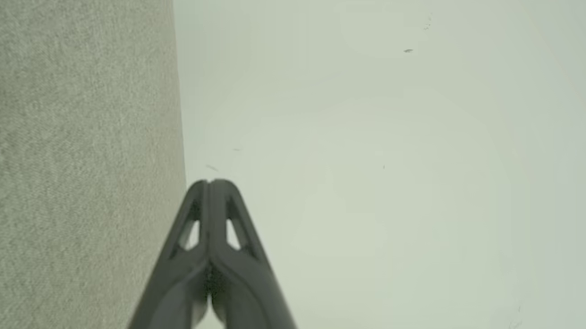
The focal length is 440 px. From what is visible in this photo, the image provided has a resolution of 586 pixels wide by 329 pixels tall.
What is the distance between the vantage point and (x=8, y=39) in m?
0.113

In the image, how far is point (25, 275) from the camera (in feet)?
0.432

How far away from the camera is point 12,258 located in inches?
4.91

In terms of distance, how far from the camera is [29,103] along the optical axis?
12.6 cm
